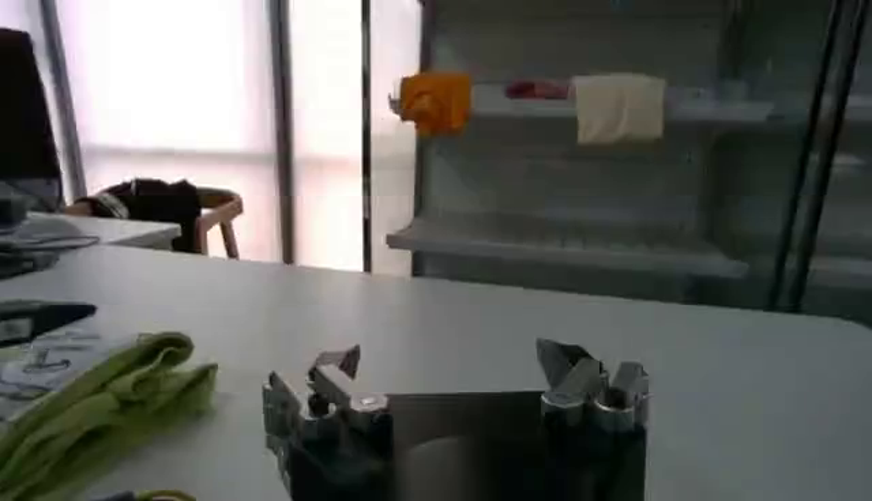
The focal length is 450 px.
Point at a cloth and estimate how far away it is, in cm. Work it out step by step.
Location: (619, 100)
Endpoints: (577, 111), (664, 105)
Apparent span = sqrt((664 - 577)^2 + (111 - 105)^2) = 87 px
True span: about 19.3 cm
Distance from the camera = focal length * true span / apparent span = 450 * 19.3 / 87 = 99.8 cm
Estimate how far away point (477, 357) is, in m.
0.439
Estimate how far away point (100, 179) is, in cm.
230.6
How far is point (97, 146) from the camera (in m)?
2.258
